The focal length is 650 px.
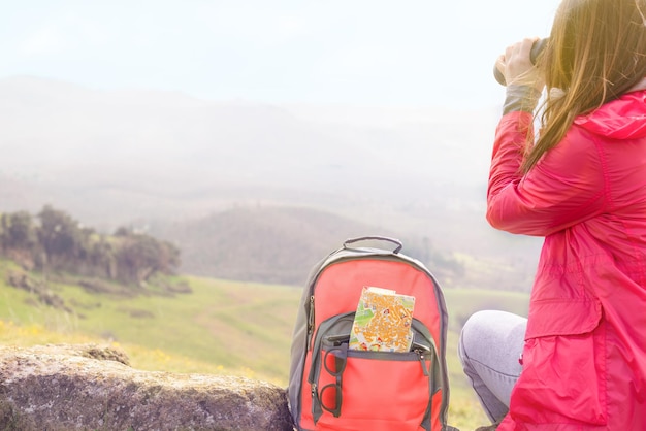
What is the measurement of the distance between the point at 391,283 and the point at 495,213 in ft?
2.62

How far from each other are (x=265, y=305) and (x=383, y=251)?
62325 millimetres

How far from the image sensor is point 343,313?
3053 mm

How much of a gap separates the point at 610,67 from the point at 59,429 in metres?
3.01

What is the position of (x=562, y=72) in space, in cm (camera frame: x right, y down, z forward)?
(88, -52, 237)

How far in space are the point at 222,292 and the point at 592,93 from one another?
64426 mm

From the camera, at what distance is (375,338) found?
2977mm

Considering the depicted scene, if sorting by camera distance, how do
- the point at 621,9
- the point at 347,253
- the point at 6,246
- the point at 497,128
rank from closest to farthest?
the point at 621,9
the point at 497,128
the point at 347,253
the point at 6,246

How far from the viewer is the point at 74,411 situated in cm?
329

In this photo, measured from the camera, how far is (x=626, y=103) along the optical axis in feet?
7.32

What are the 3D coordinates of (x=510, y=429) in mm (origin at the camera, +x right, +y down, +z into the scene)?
(728, 833, 2514)

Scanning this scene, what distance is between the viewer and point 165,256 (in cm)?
6278

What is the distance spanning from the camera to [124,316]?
51.1 m

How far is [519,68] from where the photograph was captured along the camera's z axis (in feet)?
8.64

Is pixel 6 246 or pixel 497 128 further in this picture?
pixel 6 246

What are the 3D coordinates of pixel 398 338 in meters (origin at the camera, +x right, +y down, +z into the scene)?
(0.35, 0.57, 2.99)

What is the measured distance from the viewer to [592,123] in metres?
2.18

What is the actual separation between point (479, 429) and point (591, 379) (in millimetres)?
1334

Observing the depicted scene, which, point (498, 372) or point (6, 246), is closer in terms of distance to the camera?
point (498, 372)

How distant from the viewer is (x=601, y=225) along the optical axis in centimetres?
232

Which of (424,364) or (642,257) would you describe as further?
(424,364)

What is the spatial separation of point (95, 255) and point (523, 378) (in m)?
57.7

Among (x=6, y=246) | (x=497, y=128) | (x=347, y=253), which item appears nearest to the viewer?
(x=497, y=128)
